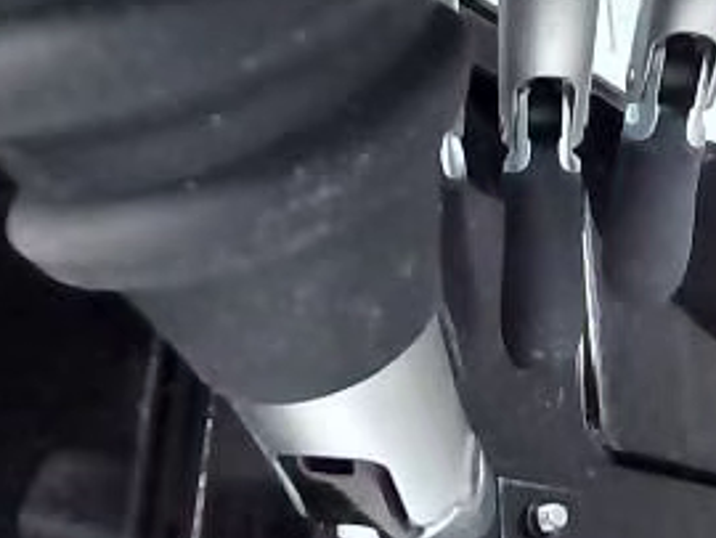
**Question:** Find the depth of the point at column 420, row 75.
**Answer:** The camera is 2.6 inches from the point at column 420, row 75.

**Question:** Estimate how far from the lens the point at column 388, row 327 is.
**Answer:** Approximately 2.8 inches.

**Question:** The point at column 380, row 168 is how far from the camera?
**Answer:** 2.9 inches.

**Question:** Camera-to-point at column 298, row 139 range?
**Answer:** About 2.7 inches from the camera.

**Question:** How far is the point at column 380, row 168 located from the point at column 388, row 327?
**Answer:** Best guess: 0.6 inches.

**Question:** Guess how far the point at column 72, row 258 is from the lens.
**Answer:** Looks like 2.9 inches.

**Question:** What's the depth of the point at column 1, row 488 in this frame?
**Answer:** The depth is 3.3 inches.

